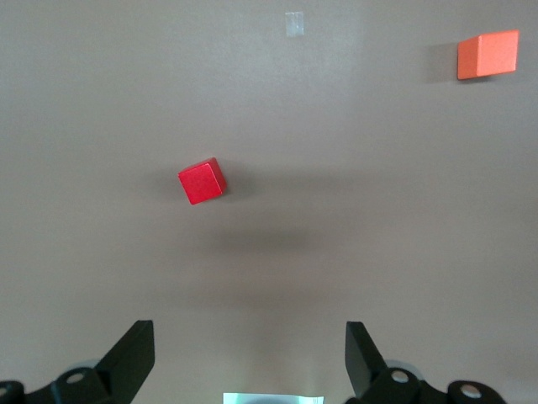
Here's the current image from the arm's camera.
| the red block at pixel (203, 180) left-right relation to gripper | Left. |
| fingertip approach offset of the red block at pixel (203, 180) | 29.2cm. |
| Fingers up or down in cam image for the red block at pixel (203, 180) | Up. |
